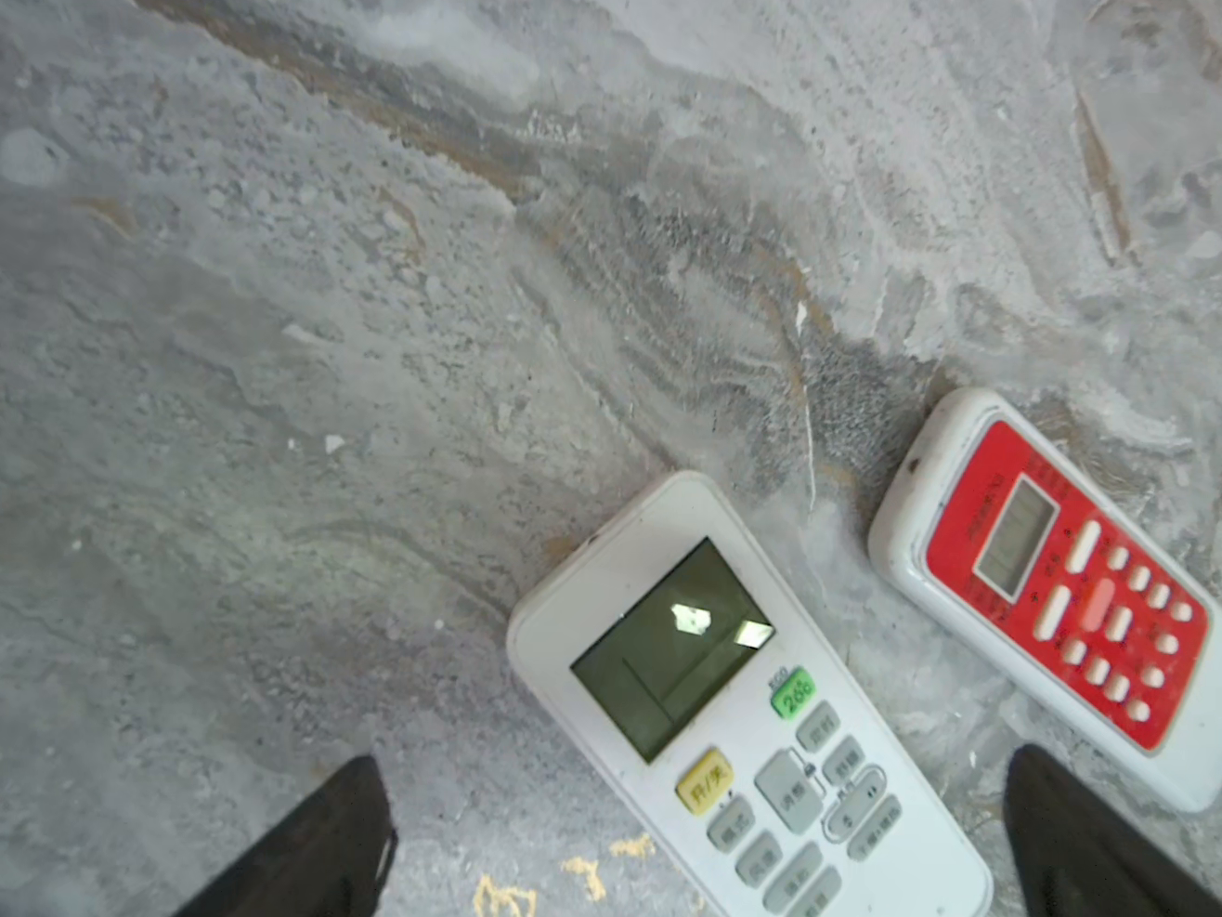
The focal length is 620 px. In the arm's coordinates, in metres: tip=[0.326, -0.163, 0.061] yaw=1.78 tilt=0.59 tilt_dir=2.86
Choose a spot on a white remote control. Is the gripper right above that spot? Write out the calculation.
White remote control: pixel (1005, 544)
Going straight down, the gripper lands at: (627, 694)
Error right in the image ≈ 0.097 m
Error up in the image ≈ 0.025 m
Image right, in the arm's axes = (cos(yaw), sin(yaw)) = (cos(1.78), sin(1.78)) = (-0.208, 0.978)
Image up, in the arm's axes = (-sin(yaw), cos(yaw)) = (-0.978, -0.208)
Move = error right × image right + error up × image up = 0.097 × (-0.208, 0.978) + 0.025 × (-0.978, -0.208) = (-0.045, 0.090) m
New position = tip + move = (0.326, -0.163) + (-0.045, 0.090) = (0.281, -0.073) m
Distance to move = √((-0.045)² + 0.090²) = 0.101 m
Lined up (within 0.02 m)? 0.101 ≥ 0.02, so no
